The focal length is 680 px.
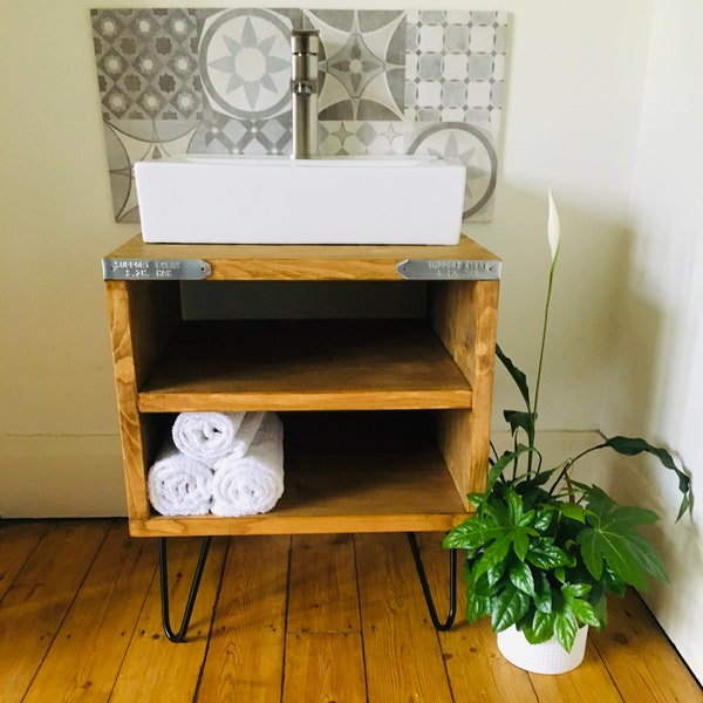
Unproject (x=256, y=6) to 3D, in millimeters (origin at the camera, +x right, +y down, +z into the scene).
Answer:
(-192, -694, 1367)

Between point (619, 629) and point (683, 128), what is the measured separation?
98 cm

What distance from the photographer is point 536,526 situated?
3.66 ft

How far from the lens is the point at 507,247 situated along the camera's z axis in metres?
1.54

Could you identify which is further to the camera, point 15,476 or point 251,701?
point 15,476

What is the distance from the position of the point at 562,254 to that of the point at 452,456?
58 cm

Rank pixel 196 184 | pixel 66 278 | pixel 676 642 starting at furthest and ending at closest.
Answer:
pixel 66 278 > pixel 676 642 > pixel 196 184

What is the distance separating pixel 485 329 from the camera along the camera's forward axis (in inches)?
41.6

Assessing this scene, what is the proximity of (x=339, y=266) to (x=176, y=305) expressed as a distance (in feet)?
1.84

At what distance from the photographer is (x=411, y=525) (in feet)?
3.80

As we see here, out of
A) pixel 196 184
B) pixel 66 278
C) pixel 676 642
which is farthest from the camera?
pixel 66 278

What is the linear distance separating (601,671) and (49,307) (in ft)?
4.48

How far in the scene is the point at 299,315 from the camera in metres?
1.58

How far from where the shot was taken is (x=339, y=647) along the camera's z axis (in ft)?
4.18

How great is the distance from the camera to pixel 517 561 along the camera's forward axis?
111 centimetres

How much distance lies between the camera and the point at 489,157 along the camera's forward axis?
57.7 inches

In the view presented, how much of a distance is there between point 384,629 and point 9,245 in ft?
3.75

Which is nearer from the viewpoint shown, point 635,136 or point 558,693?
point 558,693

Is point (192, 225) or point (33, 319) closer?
point (192, 225)

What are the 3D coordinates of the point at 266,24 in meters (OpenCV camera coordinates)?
(-0.17, -0.66, 1.37)

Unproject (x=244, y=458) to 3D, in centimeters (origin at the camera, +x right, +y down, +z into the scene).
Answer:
(-18, 18, 115)

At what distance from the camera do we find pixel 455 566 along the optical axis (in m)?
1.29

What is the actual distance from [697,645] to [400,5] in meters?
1.34
